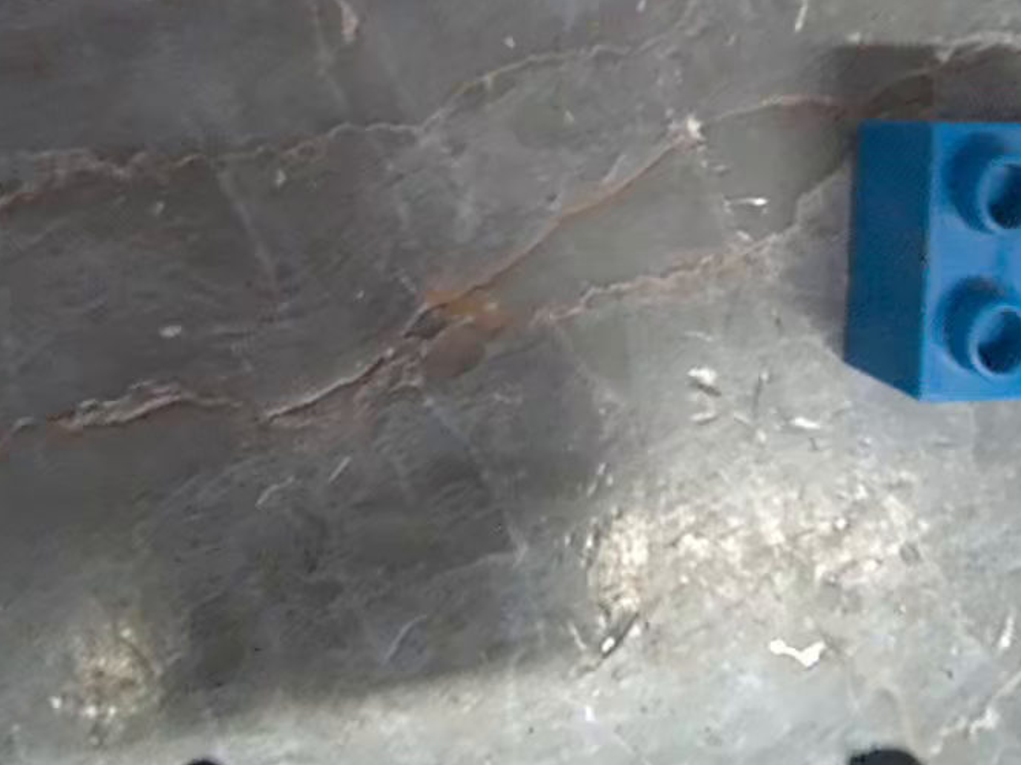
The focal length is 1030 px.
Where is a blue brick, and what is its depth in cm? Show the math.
Location: (1007, 261)
Endpoints: (998, 399), (1010, 122)
Apparent size = √((1010 - 998)² + (399 - 122)²) = 277 px
Physical size ≈ 3.2 cm
Distance = focal length × physical size / apparent size = 1030 × 3.2 / 277 = 11.9 cm
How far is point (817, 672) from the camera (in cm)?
14.7
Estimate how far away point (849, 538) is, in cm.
14.6
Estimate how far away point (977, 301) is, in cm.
12.3
